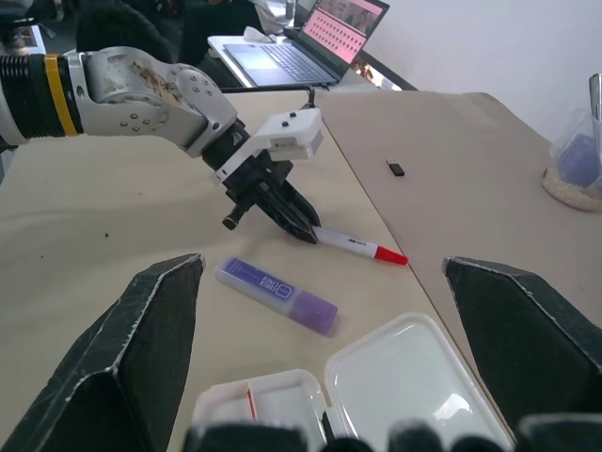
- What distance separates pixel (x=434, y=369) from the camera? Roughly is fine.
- Around 29 cm.
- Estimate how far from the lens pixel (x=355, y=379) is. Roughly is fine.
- 28 cm or so.
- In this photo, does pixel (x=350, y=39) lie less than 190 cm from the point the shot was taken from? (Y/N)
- Y
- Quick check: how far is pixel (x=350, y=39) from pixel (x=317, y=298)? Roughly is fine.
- I'd say 95 cm.
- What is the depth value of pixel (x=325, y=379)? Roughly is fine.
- Around 28 cm.
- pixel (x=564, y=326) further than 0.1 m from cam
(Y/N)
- N
